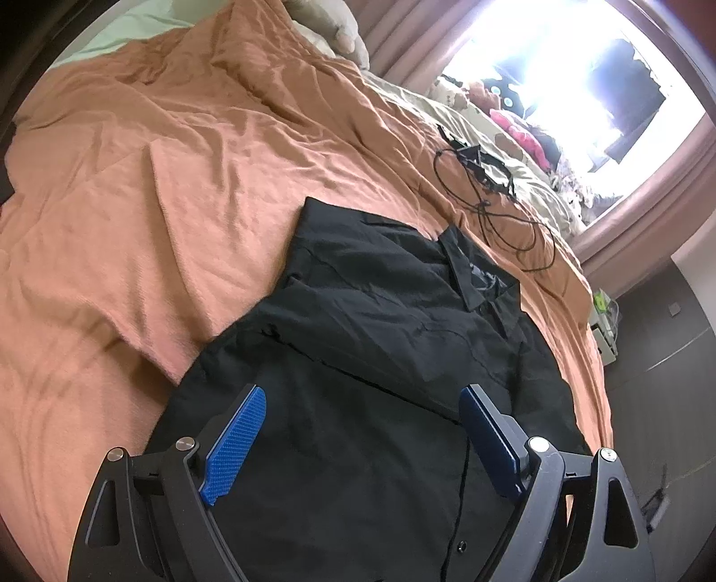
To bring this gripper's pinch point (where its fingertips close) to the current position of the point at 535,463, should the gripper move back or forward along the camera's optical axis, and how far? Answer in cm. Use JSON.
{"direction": "back", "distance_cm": 7.2}

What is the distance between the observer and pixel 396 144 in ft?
1.493

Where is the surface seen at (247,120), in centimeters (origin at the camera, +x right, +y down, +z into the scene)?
(-17.4, -29.6, 33.0)

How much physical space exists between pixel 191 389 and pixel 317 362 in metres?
0.091

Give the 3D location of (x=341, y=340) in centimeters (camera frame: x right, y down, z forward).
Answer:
(-1.2, 2.2, 19.7)

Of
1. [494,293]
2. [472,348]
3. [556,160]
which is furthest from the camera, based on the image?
[556,160]

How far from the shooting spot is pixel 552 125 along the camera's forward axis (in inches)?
54.39

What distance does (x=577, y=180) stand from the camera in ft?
3.606

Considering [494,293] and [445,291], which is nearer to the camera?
[445,291]

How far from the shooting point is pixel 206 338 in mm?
170

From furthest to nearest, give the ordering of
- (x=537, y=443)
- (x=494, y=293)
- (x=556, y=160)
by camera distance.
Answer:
(x=556, y=160) → (x=494, y=293) → (x=537, y=443)

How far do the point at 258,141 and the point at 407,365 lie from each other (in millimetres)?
359

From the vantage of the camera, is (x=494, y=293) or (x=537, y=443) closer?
(x=537, y=443)

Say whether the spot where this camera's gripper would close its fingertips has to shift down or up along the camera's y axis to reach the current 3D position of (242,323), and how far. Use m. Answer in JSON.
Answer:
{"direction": "up", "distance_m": 0.026}

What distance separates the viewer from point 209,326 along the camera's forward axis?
174mm

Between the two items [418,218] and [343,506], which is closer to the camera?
[343,506]

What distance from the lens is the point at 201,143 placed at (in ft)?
0.872

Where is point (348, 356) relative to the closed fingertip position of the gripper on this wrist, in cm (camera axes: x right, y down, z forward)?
(-0.7, -0.1, 6.7)

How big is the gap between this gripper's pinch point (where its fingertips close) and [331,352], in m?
0.066

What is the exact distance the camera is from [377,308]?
0.231 metres

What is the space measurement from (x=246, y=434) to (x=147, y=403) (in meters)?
0.097

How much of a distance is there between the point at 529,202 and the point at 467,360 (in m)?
0.715

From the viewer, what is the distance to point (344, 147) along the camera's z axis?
419mm

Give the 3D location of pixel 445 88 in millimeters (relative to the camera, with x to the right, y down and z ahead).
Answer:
(421, -1073, 963)

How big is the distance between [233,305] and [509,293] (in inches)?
16.16

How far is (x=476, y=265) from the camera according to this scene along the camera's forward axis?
421mm

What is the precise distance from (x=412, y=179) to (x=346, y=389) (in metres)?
0.408
